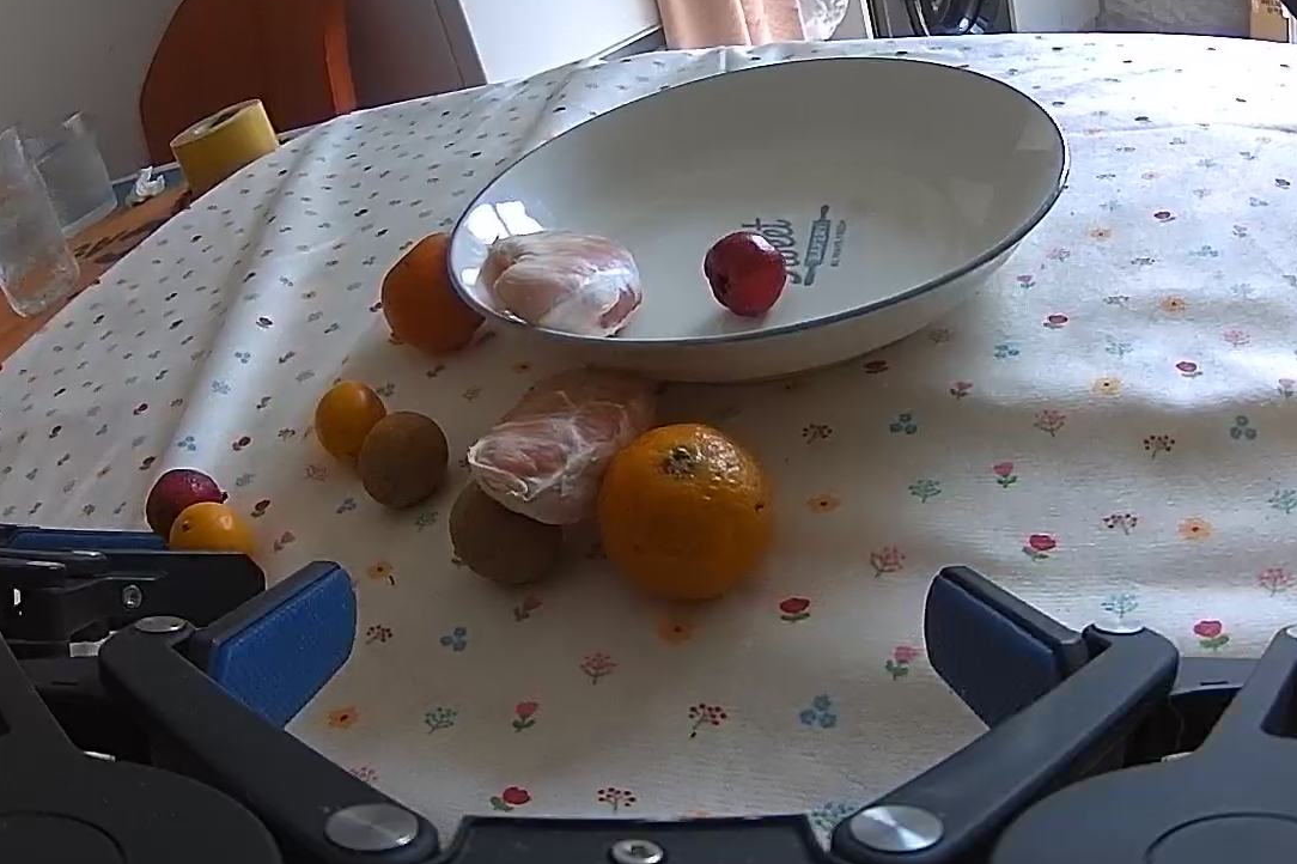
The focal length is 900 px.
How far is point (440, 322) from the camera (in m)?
0.303
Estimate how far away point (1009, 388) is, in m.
0.219
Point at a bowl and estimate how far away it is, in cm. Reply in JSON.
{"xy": [969, 283], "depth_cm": 21.2}
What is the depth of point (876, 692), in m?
0.161
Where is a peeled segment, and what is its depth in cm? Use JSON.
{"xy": [567, 280], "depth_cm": 23.5}
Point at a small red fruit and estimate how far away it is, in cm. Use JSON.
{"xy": [746, 273], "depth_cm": 26.5}
